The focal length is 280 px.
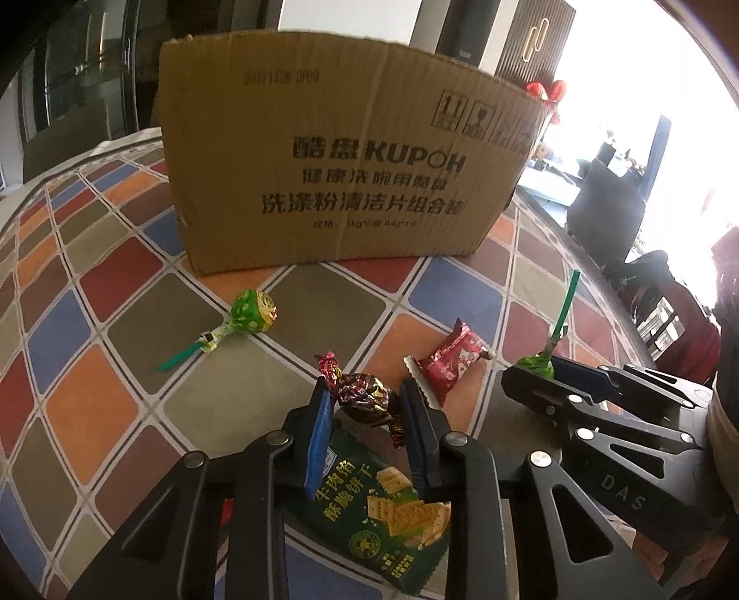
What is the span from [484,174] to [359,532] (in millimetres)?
212

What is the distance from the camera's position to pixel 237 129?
0.10 m

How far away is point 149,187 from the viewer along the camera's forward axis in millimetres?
229

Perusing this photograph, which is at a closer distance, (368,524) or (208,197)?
(368,524)

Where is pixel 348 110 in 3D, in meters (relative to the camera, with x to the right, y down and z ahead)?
(-0.008, -0.096, 0.108)

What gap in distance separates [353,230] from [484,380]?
12.7cm

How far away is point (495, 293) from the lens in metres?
0.22

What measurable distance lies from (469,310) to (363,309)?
0.08 metres

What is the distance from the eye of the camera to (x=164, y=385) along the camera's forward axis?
0.12 m

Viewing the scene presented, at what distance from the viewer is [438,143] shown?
0.14m

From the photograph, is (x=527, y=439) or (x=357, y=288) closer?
(x=527, y=439)

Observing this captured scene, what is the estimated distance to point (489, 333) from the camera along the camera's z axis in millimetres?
188

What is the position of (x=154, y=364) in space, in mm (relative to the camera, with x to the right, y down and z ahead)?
(-121, 29, 127)

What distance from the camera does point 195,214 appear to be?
0.13 m

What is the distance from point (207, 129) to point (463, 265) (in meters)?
0.21

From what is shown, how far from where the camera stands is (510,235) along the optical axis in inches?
11.26
